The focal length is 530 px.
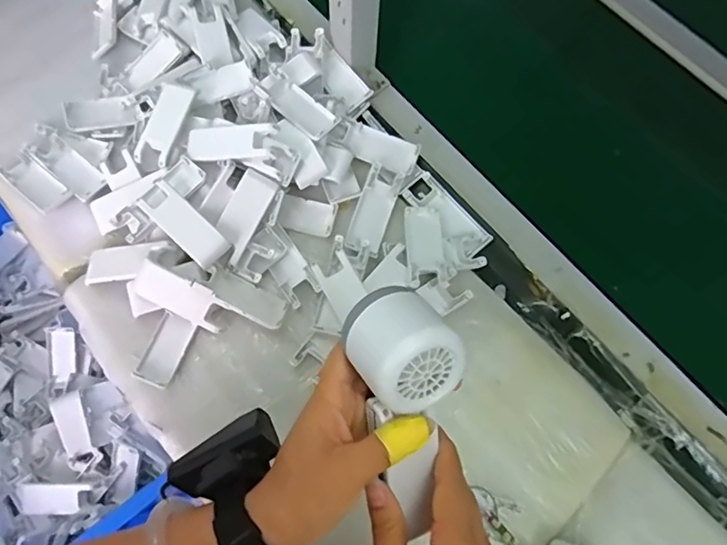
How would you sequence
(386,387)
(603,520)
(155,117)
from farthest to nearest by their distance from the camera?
(155,117)
(603,520)
(386,387)

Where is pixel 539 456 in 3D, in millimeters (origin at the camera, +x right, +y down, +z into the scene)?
(166, 175, 514)

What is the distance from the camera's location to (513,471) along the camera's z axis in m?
0.51

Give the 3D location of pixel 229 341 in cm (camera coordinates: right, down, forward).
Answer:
(-14.1, 7.3, 54.4)

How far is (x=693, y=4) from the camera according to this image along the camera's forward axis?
2.604 feet

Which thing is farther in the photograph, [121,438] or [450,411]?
[121,438]

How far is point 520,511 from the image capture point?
49.0 cm

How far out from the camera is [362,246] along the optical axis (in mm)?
562

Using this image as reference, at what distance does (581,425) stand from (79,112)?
64.6 centimetres

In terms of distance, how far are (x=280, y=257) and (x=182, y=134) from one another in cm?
17.4

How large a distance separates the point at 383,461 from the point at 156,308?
333 millimetres

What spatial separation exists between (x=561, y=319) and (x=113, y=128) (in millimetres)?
550

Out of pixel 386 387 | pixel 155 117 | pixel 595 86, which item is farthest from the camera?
pixel 595 86

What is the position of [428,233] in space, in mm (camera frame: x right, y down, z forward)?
(69, -42, 577)

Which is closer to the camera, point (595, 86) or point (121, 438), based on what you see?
point (121, 438)

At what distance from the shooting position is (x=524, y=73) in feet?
2.76

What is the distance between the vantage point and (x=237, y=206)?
1.777 ft

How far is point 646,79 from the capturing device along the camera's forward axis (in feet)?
2.58

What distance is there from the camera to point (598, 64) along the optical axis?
0.80 metres

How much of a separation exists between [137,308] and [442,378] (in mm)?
365

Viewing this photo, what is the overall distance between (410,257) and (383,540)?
301 millimetres

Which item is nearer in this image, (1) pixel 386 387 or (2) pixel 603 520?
(1) pixel 386 387

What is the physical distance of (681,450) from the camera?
21.01 inches
